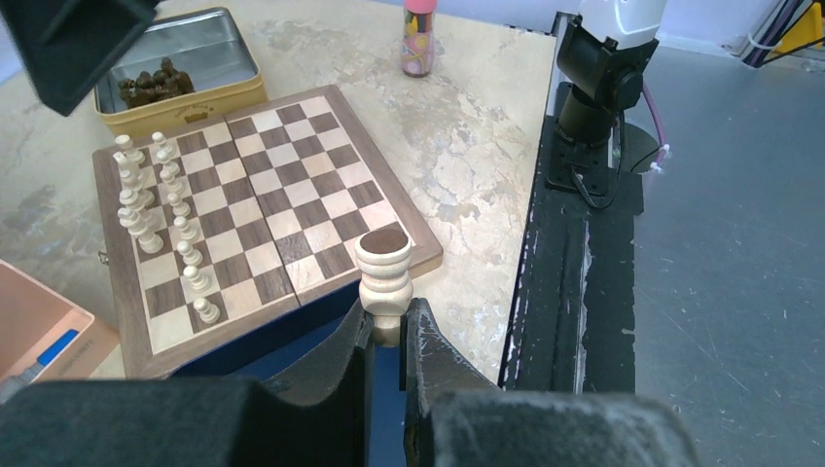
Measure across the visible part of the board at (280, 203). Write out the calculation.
Real span ~ 28.5 cm
Edge pixels: (110, 271), (385, 162)
Apparent span = sqrt((385 - 110)**2 + (271 - 162)**2) = 296 px
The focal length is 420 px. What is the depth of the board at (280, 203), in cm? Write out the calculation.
Depth = focal length * real span / apparent span = 420 * 28.5 / 296 = 40.4 cm
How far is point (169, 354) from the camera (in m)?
0.337
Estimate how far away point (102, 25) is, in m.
0.189
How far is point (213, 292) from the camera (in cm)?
37.0
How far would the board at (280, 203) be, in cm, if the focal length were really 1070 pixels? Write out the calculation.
Depth = focal length * real span / apparent span = 1070 * 28.5 / 296 = 103.0 cm
